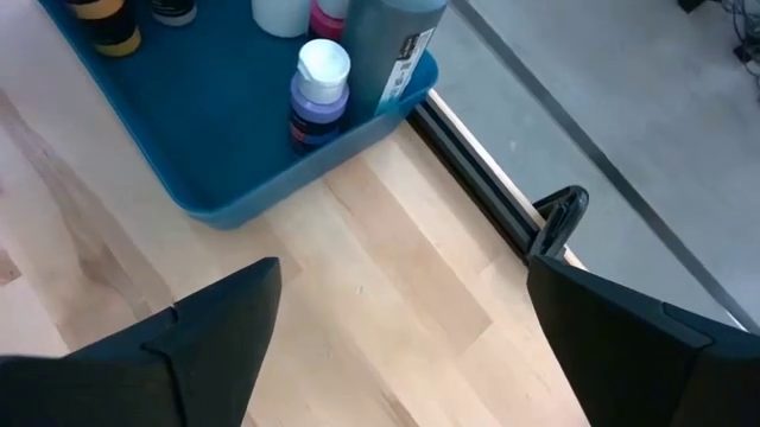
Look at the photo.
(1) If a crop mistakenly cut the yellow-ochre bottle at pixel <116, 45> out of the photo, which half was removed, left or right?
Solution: Left.
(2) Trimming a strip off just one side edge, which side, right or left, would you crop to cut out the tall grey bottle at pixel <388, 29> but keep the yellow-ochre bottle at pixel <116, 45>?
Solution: Right.
